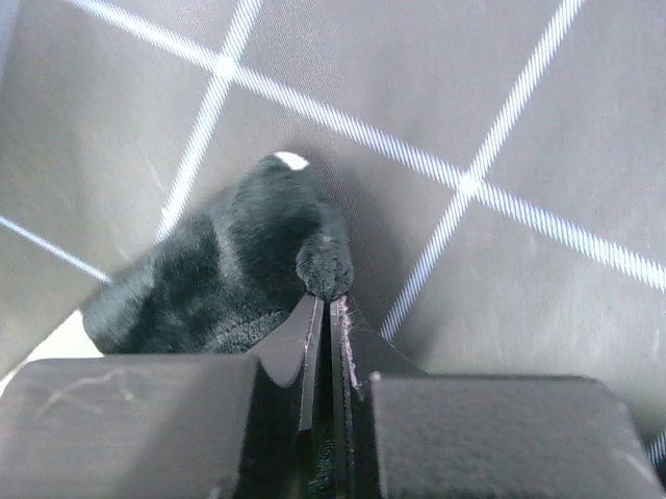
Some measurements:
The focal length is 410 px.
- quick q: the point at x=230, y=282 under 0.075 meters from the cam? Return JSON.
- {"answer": false}
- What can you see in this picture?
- Gripper jaws, dark fuzzy cloth, grey surface with pale lines
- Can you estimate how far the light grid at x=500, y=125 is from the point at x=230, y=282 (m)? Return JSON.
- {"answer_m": 0.117}
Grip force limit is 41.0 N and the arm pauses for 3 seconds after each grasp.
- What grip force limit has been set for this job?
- 41.0 N
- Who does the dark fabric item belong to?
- The photo can't tell me who owns it.
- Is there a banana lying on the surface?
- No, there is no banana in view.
